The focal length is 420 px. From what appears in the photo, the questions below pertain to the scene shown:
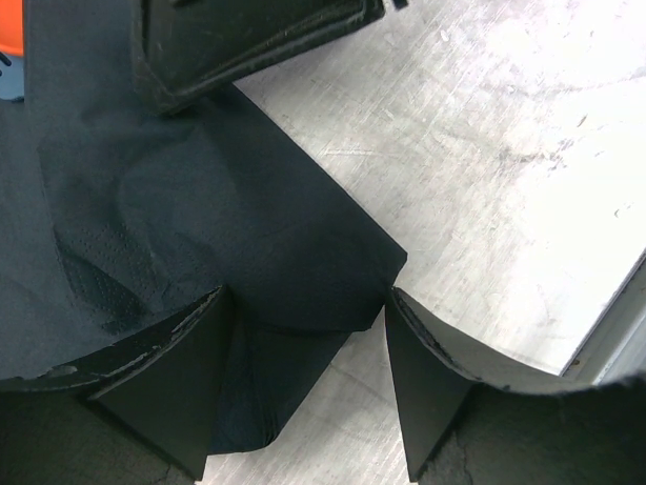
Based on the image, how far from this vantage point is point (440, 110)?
0.542 feet

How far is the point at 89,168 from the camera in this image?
0.468ft

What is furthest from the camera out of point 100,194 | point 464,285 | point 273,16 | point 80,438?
point 464,285

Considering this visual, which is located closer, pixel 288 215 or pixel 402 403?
pixel 402 403

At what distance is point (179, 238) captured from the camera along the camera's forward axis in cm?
14.6

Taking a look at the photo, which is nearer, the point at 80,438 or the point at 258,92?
the point at 80,438

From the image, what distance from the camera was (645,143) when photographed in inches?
6.88

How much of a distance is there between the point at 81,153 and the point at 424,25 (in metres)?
0.14

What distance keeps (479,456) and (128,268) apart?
12.7 cm

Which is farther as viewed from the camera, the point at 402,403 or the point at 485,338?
the point at 485,338

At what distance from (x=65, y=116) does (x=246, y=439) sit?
131 millimetres

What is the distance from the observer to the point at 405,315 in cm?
11.7

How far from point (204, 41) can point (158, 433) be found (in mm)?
97

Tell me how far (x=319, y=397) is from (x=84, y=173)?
11.7 cm

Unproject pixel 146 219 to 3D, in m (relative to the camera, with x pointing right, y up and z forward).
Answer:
(-0.062, 0.008, 0.146)

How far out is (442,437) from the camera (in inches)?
3.11

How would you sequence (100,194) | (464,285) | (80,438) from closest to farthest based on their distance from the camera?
(80,438), (100,194), (464,285)

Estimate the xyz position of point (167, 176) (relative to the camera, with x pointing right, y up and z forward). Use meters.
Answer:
(-0.055, 0.023, 0.146)

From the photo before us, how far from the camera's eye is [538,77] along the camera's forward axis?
170 millimetres

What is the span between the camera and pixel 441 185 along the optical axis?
16.5 cm

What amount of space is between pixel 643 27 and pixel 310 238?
169 millimetres

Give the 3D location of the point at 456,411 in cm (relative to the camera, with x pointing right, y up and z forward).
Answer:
(2.3, -2.9, 7.1)

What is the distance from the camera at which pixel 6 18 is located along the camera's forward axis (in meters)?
0.14
